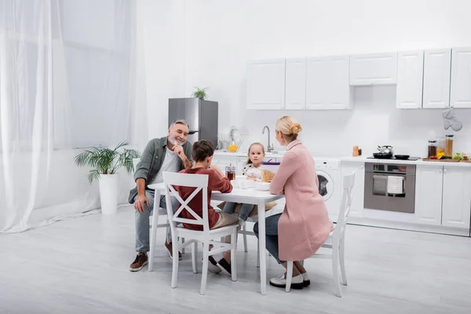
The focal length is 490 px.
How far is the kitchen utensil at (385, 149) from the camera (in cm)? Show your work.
Endpoints: (377, 149), (393, 149)
Physical size ≈ 17.8 cm
Size in the image = 393 - 377 = 16 px
Depth = focal length · physical size / size in the image = 490 · 17.8 / 16 = 545.1 cm
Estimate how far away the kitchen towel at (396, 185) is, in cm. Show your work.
Endpoints: (395, 175), (395, 194)
Physical size ≈ 20.7 cm
Size in the image = 194 - 175 = 19 px
Depth = focal length · physical size / size in the image = 490 · 20.7 / 19 = 533.8 cm
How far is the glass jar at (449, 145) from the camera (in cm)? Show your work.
Endpoints: (449, 134), (448, 156)
Physical size ≈ 25.4 cm
Size in the image = √((449 - 448)² + (156 - 134)²) = 22 px
Depth = focal length · physical size / size in the image = 490 · 25.4 / 22 = 565.7 cm
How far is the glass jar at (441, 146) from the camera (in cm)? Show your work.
Endpoints: (440, 136), (439, 156)
Physical size ≈ 23.2 cm
Size in the image = √((440 - 439)² + (156 - 136)²) = 20 px
Depth = focal length · physical size / size in the image = 490 · 23.2 / 20 = 568.4 cm
